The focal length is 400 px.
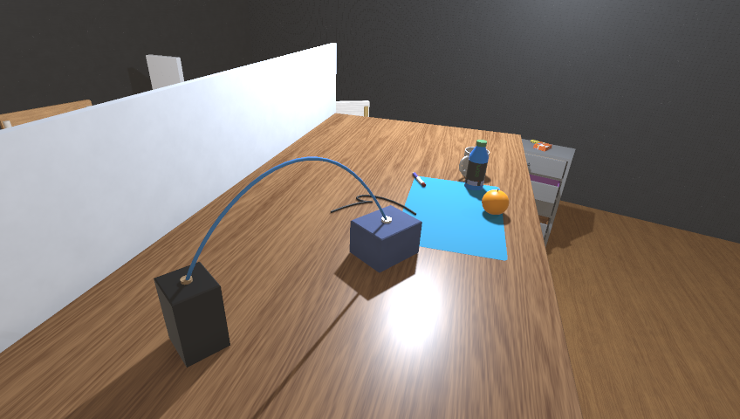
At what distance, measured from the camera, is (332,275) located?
0.816 meters

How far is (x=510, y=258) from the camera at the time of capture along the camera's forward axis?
0.898 meters

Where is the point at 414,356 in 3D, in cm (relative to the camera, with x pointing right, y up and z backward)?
(7.2, -23.6, -64.1)

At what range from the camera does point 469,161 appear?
1.188m

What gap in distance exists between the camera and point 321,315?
71.3 centimetres

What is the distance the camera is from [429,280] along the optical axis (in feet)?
2.675

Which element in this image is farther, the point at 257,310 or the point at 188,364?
the point at 257,310

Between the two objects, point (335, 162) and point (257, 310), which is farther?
point (257, 310)

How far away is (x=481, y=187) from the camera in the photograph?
47.74 inches

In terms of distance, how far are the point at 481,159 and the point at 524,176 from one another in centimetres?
25.2

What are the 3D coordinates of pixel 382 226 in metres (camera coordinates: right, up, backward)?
(0.026, -0.035, -0.834)

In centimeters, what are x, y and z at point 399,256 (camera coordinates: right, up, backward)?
(6.2, -9.9, -85.3)

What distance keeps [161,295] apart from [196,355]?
10.7 cm

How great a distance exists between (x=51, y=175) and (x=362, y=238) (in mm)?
545

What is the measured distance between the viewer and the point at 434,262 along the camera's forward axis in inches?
34.36

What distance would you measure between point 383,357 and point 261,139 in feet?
2.852

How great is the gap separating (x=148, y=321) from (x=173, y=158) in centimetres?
38.5

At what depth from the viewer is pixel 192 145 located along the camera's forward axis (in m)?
0.961

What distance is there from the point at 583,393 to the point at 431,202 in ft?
3.950

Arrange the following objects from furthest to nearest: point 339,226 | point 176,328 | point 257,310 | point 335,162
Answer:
point 339,226 → point 257,310 → point 335,162 → point 176,328

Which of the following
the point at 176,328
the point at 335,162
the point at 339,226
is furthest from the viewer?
the point at 339,226

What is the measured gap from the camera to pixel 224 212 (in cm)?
53.6
